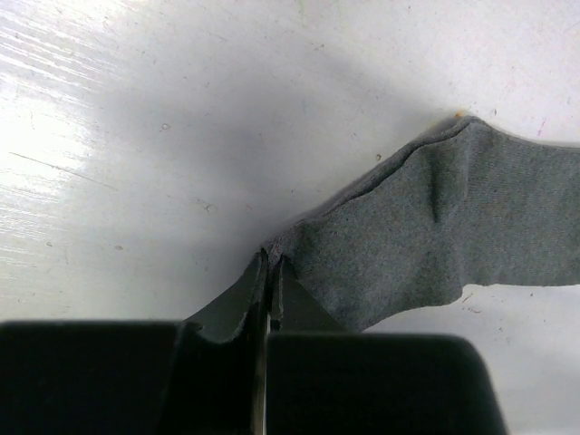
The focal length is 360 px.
Which of these two is further from the camera: the point at [85, 149], the point at [387, 329]? Answer in a sentence.
Checking the point at [85, 149] against the point at [387, 329], the farther from the camera turns out to be the point at [387, 329].
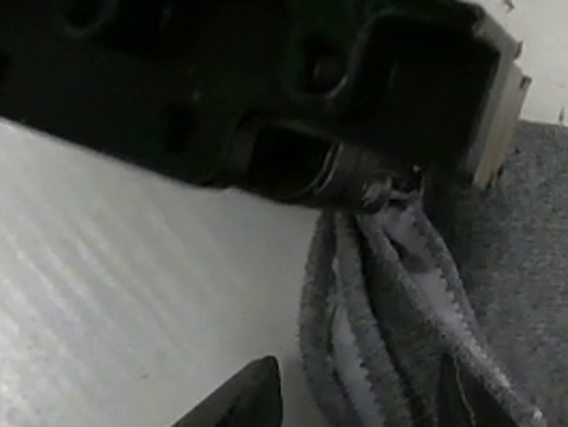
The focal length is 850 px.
Which of these two is further from the camera: the point at [446, 344], the point at [99, 129]? Answer in a sentence.
Checking the point at [446, 344] against the point at [99, 129], the farther from the camera turns out to be the point at [446, 344].
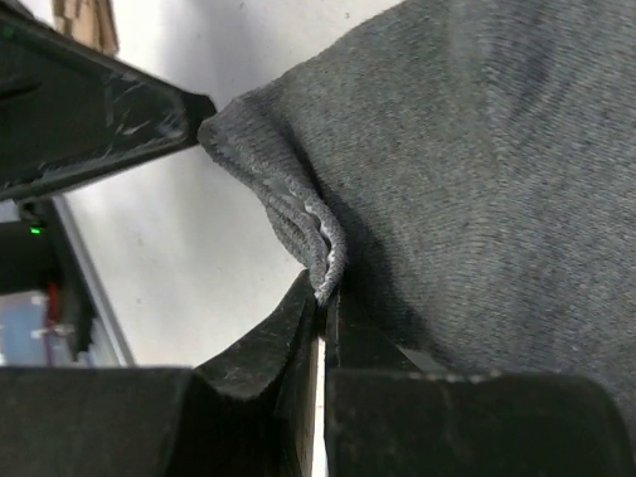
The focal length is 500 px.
Which of these two is further from the camera: the point at [136, 259], the point at [88, 254]? Answer in a sentence.
Checking the point at [136, 259] against the point at [88, 254], the farther from the camera turns out to be the point at [88, 254].
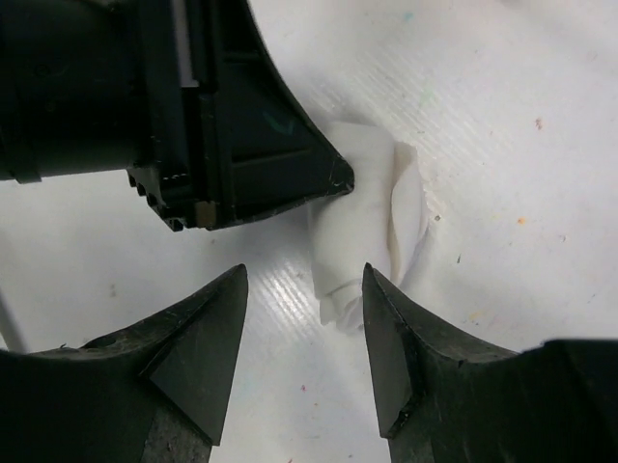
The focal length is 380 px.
Which of these two is further from the camera: the point at [426, 181], the point at [193, 328]? Answer in a sentence.
Checking the point at [426, 181] against the point at [193, 328], the farther from the camera turns out to be the point at [426, 181].
